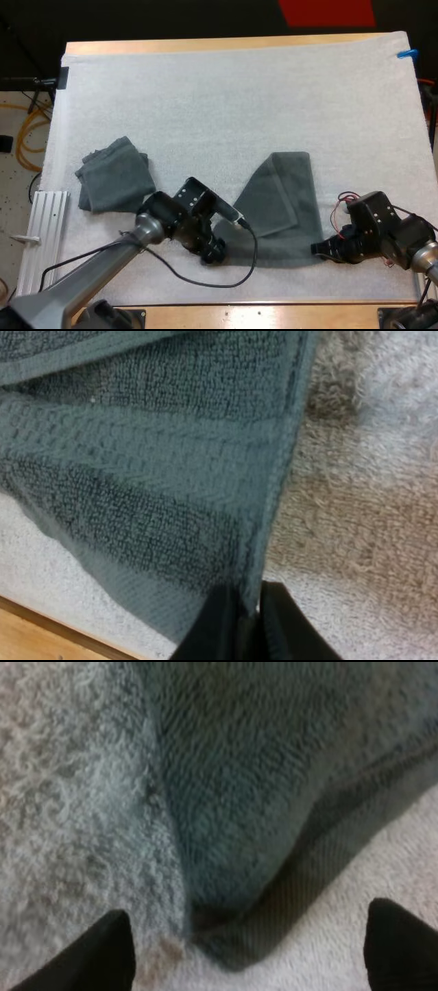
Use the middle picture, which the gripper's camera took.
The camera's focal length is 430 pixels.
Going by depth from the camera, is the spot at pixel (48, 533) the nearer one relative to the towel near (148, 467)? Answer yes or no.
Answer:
No
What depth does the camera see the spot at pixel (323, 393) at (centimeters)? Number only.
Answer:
14.0
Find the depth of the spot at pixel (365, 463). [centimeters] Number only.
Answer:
14.0
